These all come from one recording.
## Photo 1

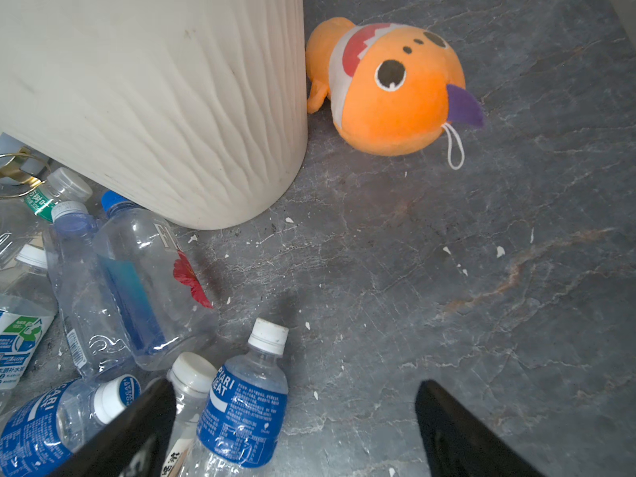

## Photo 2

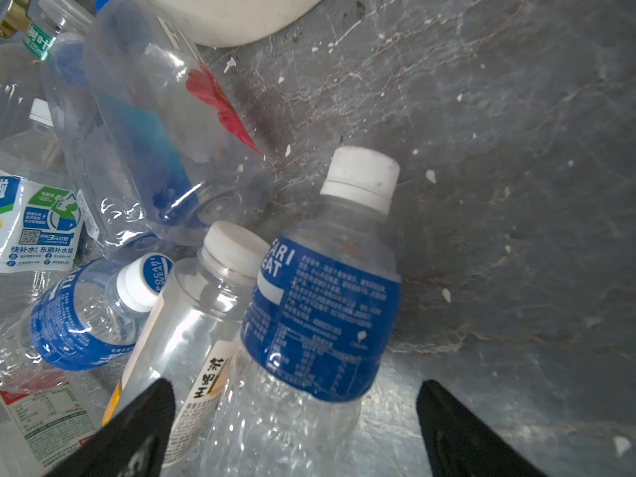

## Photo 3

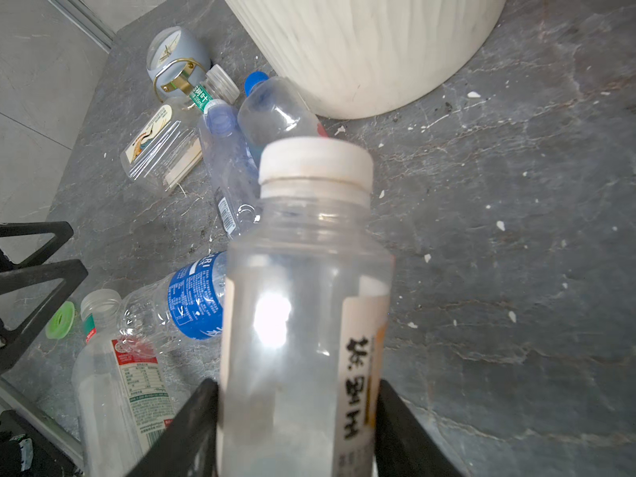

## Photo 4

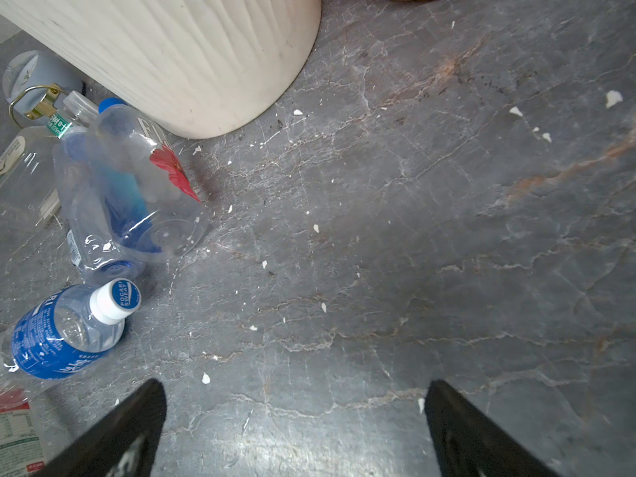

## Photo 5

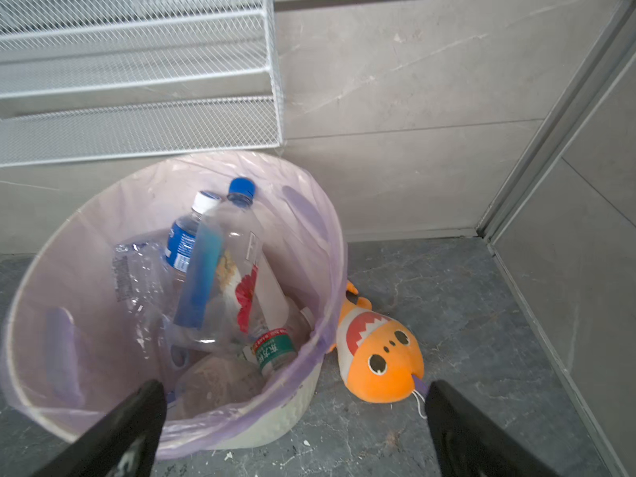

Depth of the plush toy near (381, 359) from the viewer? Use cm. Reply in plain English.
Depth: 35.5 centimeters.
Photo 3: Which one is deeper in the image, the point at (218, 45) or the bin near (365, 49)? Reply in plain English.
The point at (218, 45).
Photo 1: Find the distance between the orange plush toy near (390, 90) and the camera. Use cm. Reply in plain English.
21.7 centimeters, roughly.
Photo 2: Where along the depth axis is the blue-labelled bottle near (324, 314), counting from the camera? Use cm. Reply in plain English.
Maybe 9.4 centimeters.
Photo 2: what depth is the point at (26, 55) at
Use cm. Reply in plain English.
Close to 19.7 centimeters.
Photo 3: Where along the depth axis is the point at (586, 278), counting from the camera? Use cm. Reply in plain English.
Its depth is about 17.1 centimeters.
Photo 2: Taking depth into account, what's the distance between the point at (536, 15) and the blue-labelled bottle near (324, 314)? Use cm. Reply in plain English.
Roughly 15.9 centimeters.
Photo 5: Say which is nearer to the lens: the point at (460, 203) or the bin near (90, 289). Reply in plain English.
The bin near (90, 289) is closest.
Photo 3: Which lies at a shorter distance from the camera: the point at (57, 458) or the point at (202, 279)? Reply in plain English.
the point at (202, 279)
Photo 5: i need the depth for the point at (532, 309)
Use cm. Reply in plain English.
55.4 centimeters from the camera.
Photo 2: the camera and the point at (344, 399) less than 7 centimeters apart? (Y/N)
N.
